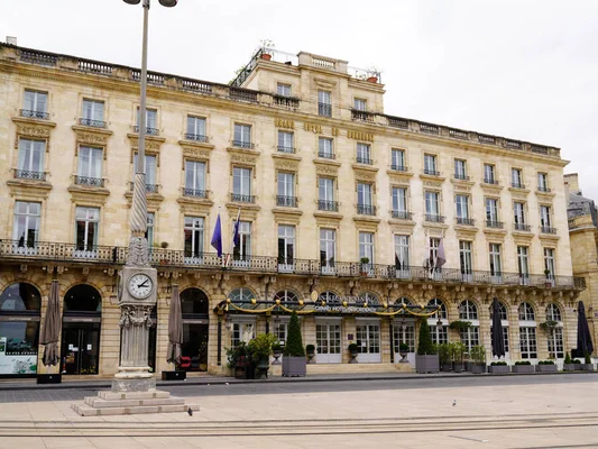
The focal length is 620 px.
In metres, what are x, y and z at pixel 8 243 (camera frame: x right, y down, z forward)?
(-12.97, 0.83, 27.74)

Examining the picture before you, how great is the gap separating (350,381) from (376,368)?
23.2ft

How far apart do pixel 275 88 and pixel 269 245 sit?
9870 mm

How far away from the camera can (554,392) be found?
19756 mm

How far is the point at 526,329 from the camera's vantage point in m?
40.4

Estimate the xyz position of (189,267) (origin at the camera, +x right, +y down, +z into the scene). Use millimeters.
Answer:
(-5358, 2104, 30320)

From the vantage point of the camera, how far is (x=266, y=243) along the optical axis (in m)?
33.4

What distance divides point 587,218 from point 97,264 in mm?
39943

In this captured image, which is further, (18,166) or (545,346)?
(545,346)

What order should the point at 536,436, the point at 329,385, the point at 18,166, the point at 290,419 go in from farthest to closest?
1. the point at 18,166
2. the point at 329,385
3. the point at 290,419
4. the point at 536,436

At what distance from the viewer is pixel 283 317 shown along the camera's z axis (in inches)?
1293

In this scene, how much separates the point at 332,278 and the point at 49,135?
16188mm

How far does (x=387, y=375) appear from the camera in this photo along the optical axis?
101ft

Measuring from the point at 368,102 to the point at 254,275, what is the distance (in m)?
14.7

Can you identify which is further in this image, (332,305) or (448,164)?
(448,164)

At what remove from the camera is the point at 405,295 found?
121 feet

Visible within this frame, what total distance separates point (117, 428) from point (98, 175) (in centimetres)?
2131

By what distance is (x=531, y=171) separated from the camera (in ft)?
144

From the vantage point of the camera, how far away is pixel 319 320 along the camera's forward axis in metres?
33.7

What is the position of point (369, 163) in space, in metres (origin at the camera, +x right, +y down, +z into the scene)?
(4.27, -3.69, 37.61)

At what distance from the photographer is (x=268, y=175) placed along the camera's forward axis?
3437cm

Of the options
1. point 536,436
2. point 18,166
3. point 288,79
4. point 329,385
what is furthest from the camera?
point 288,79

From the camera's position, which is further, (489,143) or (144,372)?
(489,143)
